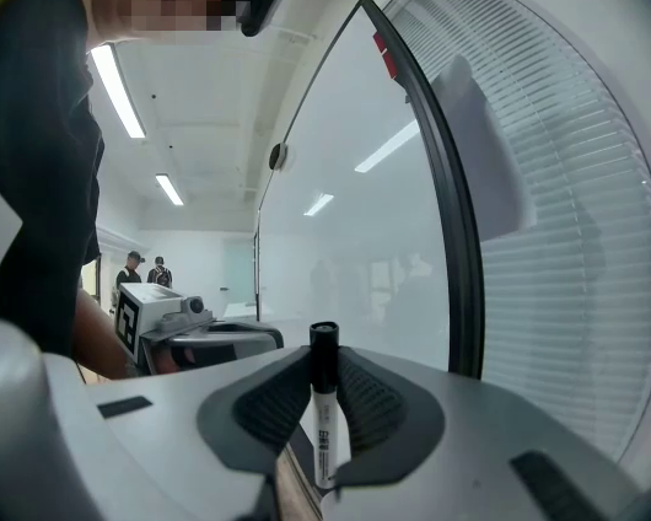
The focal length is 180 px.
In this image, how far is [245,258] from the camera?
4572mm

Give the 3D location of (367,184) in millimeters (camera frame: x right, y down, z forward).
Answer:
(50, -89, 205)

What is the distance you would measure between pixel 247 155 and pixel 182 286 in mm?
3328

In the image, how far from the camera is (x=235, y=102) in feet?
6.241

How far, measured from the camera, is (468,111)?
0.332 feet

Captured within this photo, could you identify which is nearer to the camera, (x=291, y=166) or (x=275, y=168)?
(x=291, y=166)

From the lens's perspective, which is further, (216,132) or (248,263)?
(248,263)

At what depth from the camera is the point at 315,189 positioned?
34.8cm

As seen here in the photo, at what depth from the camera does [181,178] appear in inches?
125.56

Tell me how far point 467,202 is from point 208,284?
4.966 meters

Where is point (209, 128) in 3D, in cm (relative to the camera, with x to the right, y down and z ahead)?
(-180.7, -204.6, 222.3)

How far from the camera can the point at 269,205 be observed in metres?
0.826

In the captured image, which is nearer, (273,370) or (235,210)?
(273,370)

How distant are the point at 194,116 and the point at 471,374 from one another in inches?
136.07

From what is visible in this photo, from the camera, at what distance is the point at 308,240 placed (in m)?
0.377

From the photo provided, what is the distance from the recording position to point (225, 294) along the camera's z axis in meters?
4.219

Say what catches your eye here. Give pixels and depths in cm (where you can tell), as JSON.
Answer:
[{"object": "whiteboard marker", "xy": [326, 428]}, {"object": "black cap", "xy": [323, 342], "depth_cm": 10.7}]

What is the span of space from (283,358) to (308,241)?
301 millimetres
